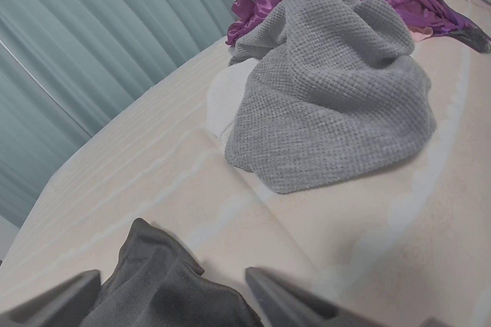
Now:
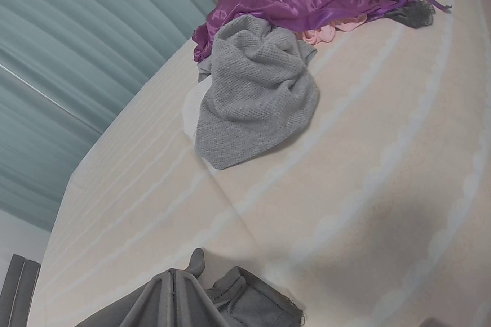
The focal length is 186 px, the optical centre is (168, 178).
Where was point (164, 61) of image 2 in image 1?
[175, 67]
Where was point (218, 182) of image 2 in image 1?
[277, 216]
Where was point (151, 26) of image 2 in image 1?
[167, 31]
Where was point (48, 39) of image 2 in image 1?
[57, 25]
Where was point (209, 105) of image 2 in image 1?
[270, 77]
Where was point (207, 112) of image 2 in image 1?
[265, 88]
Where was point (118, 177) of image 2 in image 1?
[96, 185]
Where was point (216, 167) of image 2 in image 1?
[275, 188]
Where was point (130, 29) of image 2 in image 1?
[144, 31]
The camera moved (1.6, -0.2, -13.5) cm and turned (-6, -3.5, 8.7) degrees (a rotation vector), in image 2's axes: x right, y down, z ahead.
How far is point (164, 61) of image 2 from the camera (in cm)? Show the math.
In image 1: (175, 67)
Lens distortion: too large to triangulate
Depth ≈ 116.2 cm
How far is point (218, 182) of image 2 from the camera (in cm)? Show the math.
In image 1: (277, 216)
Lens distortion: too large to triangulate
Depth ≈ 24.0 cm
